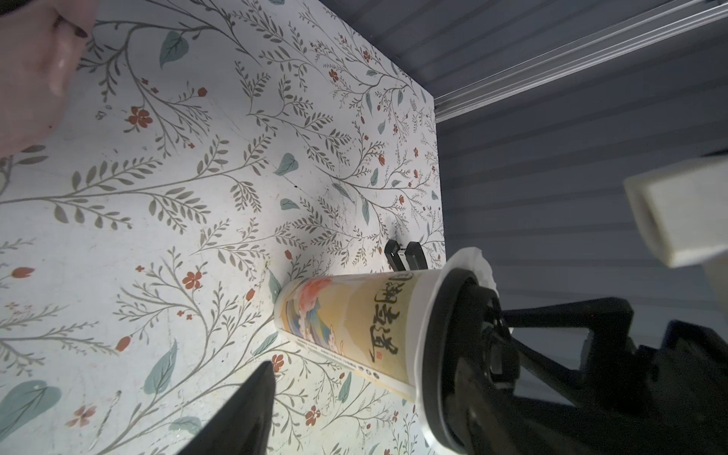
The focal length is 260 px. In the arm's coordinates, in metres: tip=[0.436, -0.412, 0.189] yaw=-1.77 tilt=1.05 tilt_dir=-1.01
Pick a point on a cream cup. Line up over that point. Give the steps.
Cream cup: at (346, 327)
Spot straight below the gripper: (197, 323)
Error right in the picture ≈ 0.054 m
Error up in the picture ≈ 0.001 m
Picture right, in the arm's axes = (cos(yaw), sin(yaw)) = (cos(-1.77), sin(-1.77)) = (-0.198, -0.980)
Picture up, in the arm's axes = (-sin(yaw), cos(yaw)) = (0.980, -0.198)
Move = error right × picture right + error up × picture up = 0.054 × (-0.198, -0.980) + 0.001 × (0.980, -0.198) = (-0.010, -0.053) m
Goal = tip + move = (0.436, -0.412) + (-0.010, -0.053) = (0.426, -0.465) m
Distance to move = √((-0.010)² + (-0.053)²) = 0.054 m
Already lined up (within 0.02 m)? 0.054 ≥ 0.02, so no
